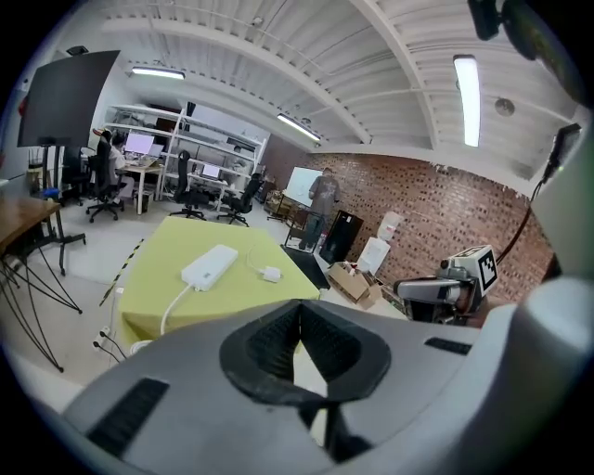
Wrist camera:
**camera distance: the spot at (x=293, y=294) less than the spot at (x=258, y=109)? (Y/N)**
Y

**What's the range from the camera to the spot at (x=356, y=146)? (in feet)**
~9.5 feet

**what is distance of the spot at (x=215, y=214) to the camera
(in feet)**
~8.9 feet

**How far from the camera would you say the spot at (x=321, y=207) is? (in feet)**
~8.3 feet

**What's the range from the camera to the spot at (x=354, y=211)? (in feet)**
~9.3 feet

